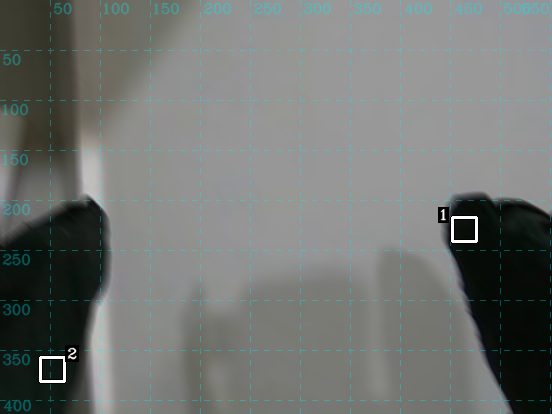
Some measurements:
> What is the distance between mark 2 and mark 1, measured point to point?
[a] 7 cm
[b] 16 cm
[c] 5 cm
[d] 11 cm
a
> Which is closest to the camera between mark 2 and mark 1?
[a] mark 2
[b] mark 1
a
